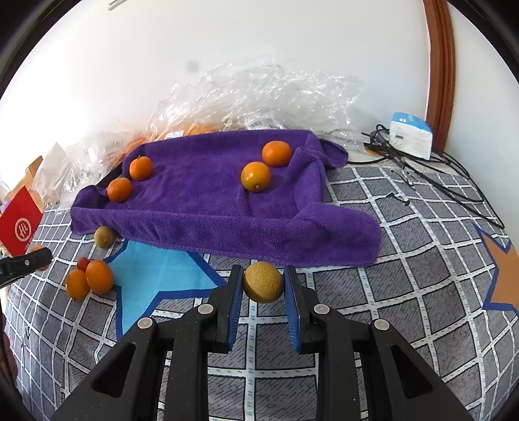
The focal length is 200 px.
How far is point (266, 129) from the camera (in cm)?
31.3
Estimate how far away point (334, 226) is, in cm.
13.5
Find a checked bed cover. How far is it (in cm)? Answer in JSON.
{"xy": [421, 291], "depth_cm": 11.3}
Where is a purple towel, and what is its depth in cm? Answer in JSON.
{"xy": [207, 201], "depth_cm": 21.8}
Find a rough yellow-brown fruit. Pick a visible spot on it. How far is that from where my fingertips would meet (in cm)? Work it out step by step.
Where the fingertips would meet: at (265, 275), depth ~ 12.9 cm
Rough yellow-brown fruit: at (262, 282), depth ~ 10.2 cm
Forward = object depth - fingertip depth = 10.2 - 12.9 = -2.7 cm
Right of the fingertips ~ -0.1 cm
Down from the fingertips ~ -0.4 cm
Total distance = sqrt(forward**2 + right**2 + down**2) = sqrt((-2.7)**2 + (-0.1)**2 + (-0.4)**2) = 2.7 cm
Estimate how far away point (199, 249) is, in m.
0.167
